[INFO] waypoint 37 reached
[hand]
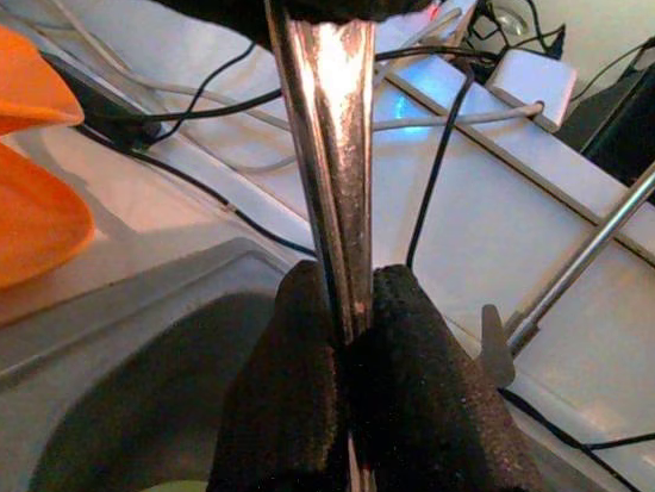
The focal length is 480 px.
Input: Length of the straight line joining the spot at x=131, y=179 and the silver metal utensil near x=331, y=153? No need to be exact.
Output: 38 centimeters
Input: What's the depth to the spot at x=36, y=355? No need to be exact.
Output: 16 centimeters
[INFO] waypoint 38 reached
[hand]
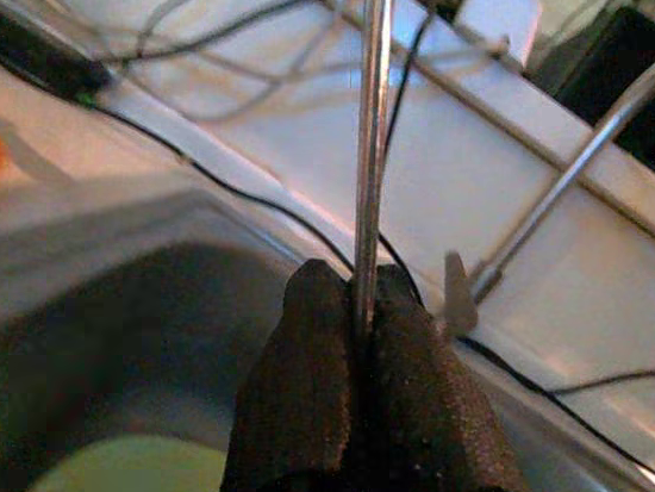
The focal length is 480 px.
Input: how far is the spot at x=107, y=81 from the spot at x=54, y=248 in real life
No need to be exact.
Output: 30 centimeters
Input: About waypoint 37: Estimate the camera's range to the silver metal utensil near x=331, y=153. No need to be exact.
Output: 6 centimeters
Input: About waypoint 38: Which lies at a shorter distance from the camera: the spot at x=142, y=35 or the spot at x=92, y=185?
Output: The spot at x=92, y=185
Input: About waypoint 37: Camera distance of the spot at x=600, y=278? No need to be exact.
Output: 49 centimeters
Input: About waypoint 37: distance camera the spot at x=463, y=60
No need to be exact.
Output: 47 centimeters
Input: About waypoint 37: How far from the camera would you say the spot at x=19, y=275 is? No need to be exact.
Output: 18 centimeters
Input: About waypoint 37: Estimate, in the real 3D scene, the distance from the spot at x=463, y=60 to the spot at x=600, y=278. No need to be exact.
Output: 26 centimeters
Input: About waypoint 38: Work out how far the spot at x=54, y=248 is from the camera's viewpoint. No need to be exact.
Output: 21 centimeters
